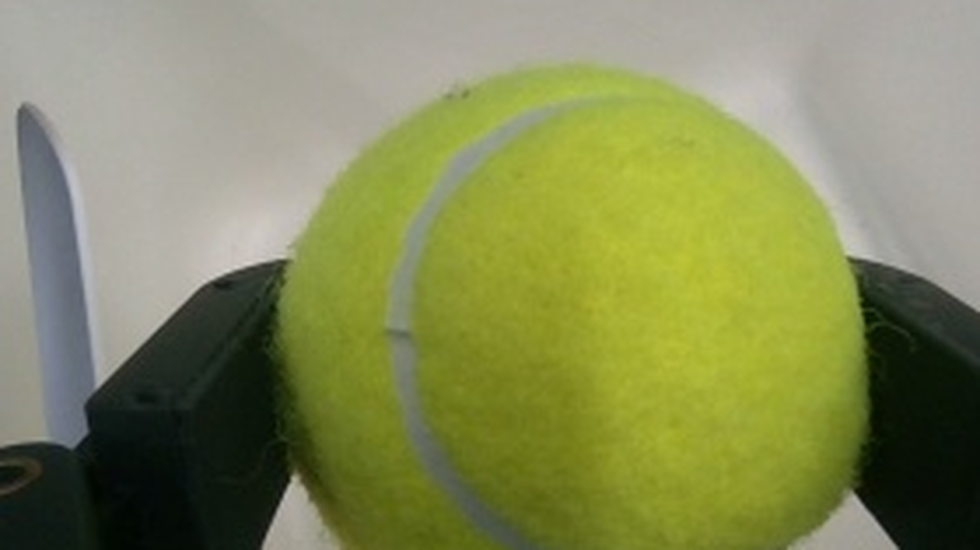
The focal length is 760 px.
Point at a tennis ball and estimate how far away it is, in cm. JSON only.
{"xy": [572, 334], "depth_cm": 7.2}
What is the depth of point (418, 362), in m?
0.07
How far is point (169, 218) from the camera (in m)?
0.21
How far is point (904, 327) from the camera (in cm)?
8.5
